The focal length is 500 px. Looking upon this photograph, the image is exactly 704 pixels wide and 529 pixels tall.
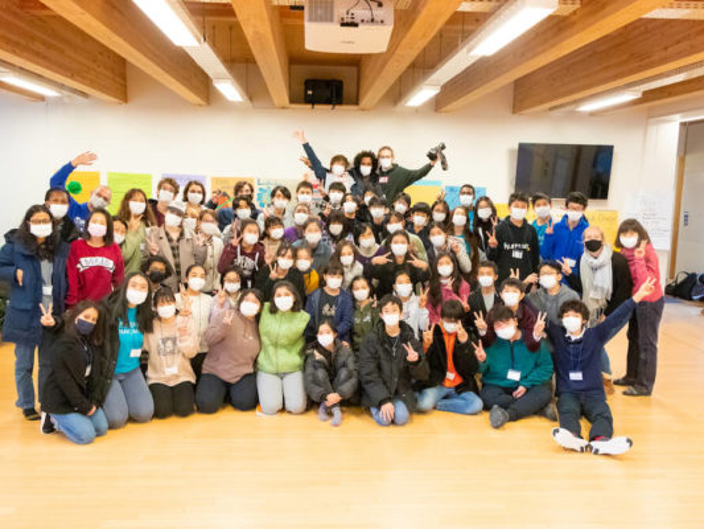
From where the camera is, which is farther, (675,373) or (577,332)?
(675,373)

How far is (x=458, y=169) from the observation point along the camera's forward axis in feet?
26.1

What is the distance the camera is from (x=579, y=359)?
3.98m

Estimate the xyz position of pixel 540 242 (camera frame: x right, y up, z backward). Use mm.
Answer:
(1926, 223, -5146)

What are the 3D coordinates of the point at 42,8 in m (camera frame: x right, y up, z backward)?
(-2.87, 2.37, -4.61)

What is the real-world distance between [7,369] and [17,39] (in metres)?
3.12

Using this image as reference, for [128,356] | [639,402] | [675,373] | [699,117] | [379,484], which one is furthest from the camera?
[699,117]

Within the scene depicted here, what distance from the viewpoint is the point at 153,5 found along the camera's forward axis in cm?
331

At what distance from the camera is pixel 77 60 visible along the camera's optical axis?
5.70 meters

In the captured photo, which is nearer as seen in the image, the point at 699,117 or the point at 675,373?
the point at 675,373

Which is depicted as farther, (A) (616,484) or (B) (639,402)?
(B) (639,402)

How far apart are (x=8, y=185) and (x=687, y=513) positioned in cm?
894

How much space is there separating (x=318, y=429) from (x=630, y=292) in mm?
3073

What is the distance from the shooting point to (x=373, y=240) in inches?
183

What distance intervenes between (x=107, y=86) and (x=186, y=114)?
4.05 ft

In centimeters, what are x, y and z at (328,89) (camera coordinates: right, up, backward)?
(-35, 257, -735)

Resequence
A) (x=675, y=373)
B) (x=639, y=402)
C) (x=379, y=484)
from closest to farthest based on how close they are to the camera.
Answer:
(x=379, y=484), (x=639, y=402), (x=675, y=373)

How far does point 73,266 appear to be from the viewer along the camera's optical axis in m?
3.82

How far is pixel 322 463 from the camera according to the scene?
3.31 meters

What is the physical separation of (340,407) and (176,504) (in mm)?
1532

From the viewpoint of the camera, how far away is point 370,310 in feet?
14.1

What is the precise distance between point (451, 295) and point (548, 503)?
1.91 m

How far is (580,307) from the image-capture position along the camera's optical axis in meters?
3.88
